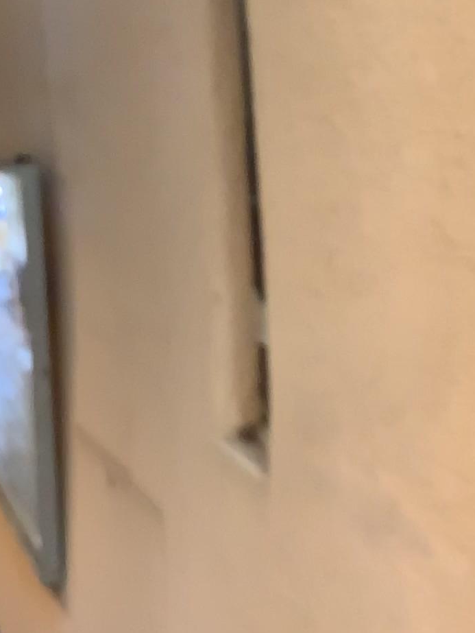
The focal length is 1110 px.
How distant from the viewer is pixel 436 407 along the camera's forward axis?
929 mm

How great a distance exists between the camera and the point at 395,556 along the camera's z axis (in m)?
1.02

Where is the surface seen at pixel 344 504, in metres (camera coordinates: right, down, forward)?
(0.10, 0.18, 1.11)

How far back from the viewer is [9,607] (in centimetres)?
315

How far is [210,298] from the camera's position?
58.7 inches

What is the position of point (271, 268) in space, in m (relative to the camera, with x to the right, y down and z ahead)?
(0.04, -0.06, 1.26)

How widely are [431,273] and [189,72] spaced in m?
0.66

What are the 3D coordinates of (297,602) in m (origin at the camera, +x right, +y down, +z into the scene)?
(0.07, 0.31, 1.26)

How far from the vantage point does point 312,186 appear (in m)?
1.12

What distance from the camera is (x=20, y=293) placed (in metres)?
2.54

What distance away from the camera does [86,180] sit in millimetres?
2100

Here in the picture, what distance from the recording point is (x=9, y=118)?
2.77m

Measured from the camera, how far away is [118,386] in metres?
1.98
